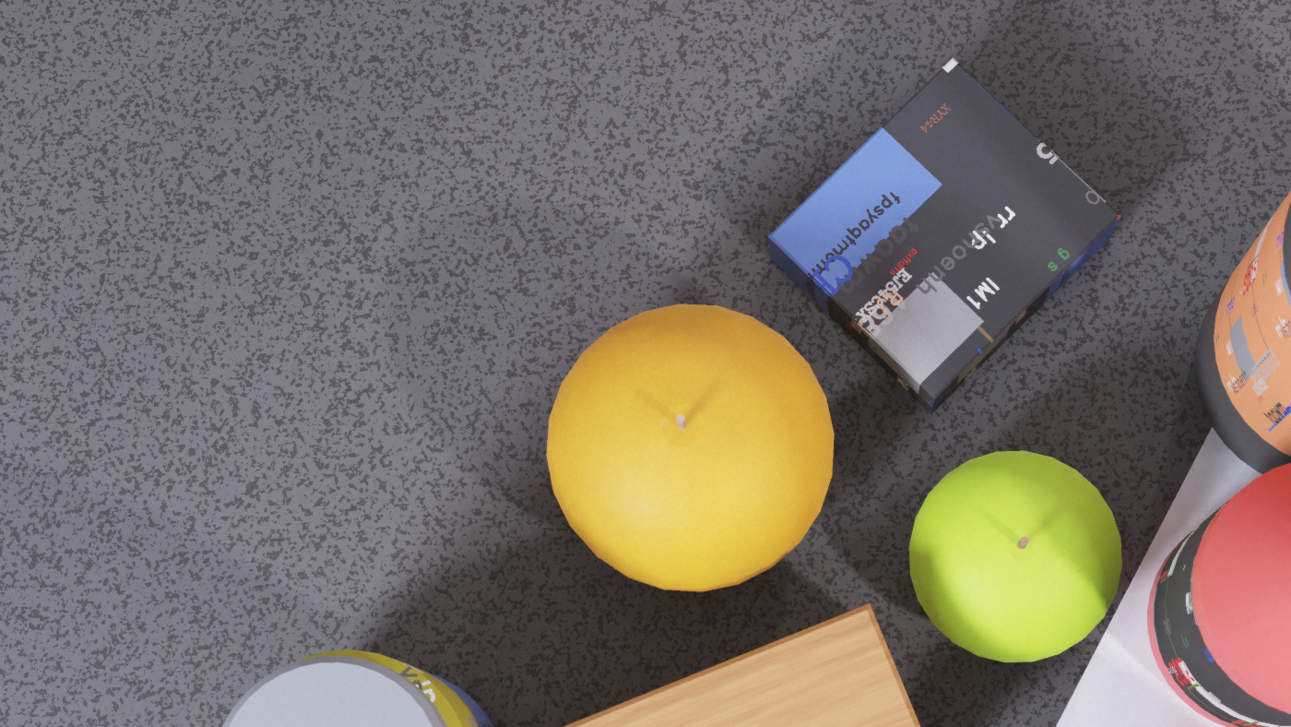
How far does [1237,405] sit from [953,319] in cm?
8.6

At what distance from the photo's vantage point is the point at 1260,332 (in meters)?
0.64

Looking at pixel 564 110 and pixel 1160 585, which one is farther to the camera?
pixel 564 110

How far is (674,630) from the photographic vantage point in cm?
74.3

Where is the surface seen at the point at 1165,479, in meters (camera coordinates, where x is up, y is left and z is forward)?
(-0.035, -0.158, 0.740)

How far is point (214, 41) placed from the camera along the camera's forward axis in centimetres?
79.1

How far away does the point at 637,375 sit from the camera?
68.3 cm

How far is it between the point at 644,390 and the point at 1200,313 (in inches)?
7.33

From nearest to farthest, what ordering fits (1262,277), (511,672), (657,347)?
(1262,277), (657,347), (511,672)

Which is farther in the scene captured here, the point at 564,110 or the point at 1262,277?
the point at 564,110

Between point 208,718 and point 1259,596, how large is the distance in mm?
325

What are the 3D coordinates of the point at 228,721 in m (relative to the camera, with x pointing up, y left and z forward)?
(-0.095, 0.111, 0.647)

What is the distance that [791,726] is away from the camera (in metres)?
0.67

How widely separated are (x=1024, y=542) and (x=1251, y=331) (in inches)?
3.35

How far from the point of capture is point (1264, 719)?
26.19 inches

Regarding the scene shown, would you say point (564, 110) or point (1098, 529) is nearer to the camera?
point (1098, 529)

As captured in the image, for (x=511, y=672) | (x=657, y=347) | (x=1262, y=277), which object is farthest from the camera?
(x=511, y=672)

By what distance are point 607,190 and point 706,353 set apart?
0.11 metres

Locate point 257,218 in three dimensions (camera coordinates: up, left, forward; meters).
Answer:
(0.047, 0.124, 0.778)

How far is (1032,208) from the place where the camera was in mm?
729

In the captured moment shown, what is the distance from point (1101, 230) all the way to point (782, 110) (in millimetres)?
111

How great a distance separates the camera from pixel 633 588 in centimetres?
74.6

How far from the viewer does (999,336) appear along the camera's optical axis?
2.379 ft
